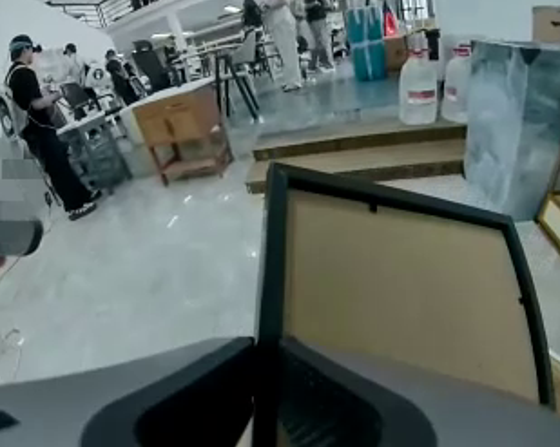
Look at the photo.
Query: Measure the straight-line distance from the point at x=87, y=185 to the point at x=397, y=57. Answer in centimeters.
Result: roughly 395.2 centimeters
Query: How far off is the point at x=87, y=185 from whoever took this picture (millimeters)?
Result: roughly 2442 millimeters
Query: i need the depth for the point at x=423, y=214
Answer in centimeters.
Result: roughly 16.0 centimeters
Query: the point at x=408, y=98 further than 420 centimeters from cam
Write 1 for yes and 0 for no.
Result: 0
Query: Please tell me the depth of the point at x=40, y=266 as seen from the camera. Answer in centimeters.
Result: roughly 167.9 centimeters
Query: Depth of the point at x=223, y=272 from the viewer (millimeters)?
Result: roughly 1304 millimeters
